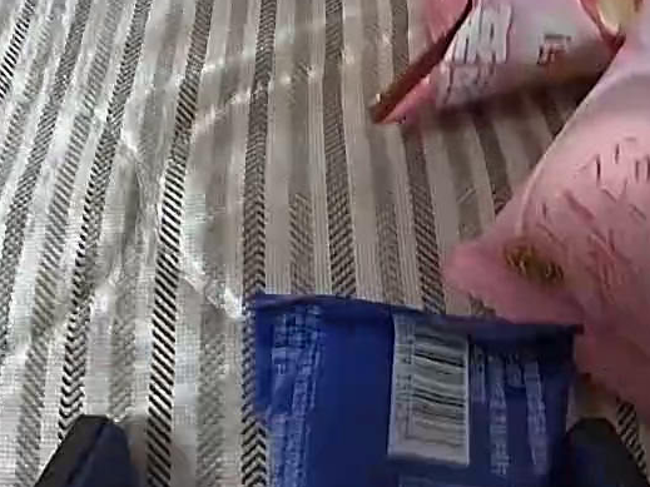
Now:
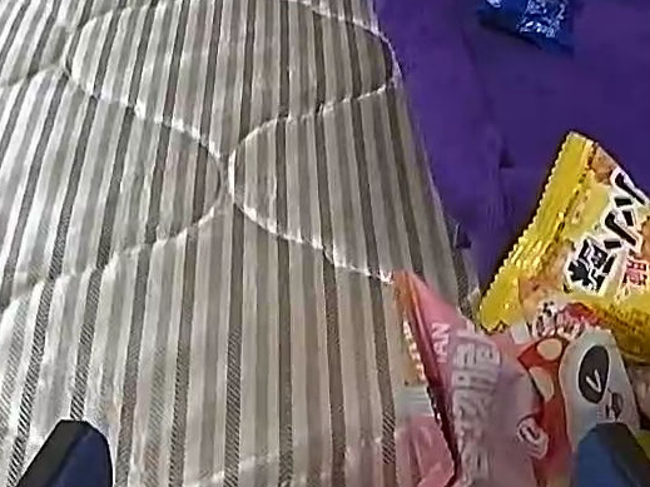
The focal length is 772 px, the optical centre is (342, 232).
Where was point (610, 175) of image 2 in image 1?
out of view
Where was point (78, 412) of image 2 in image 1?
[19, 37]
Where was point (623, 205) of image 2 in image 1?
out of view
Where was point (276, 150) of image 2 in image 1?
out of view
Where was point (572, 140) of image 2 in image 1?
out of view
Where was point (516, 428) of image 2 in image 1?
out of view
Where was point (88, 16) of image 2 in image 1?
out of view
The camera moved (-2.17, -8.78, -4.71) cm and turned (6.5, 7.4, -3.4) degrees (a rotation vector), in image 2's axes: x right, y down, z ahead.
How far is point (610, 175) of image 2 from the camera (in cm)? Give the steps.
In image 1: out of view, so can't triangulate
Depth ≈ 23.6 cm
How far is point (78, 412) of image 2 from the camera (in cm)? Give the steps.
In image 1: (19, 37)
Lens distortion: too large to triangulate
Depth ≈ 21.6 cm
